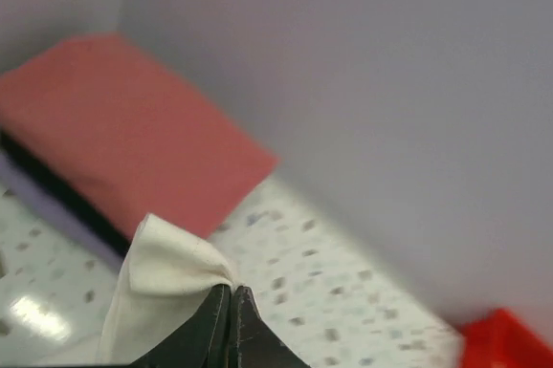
How wide is the fabric at (130, 136) from the gripper's point of view?
(A) 107 millimeters (B) 168 millimeters (C) 266 millimeters
(C)

Not the pixel distance, the real one: how far is the fabric at (130, 136) from the cloth at (29, 164)?
(A) 55 millimeters (B) 118 millimeters
(B)

